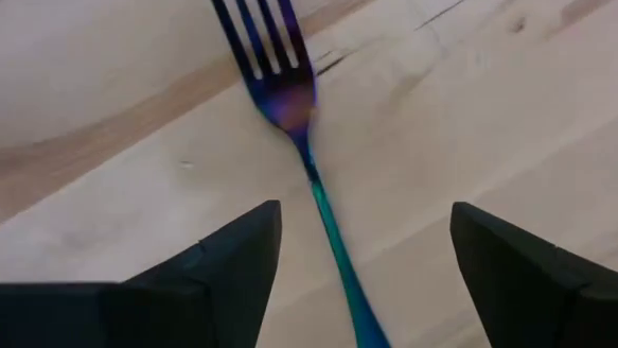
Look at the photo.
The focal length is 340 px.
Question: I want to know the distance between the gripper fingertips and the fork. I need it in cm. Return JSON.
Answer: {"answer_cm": 5.7}

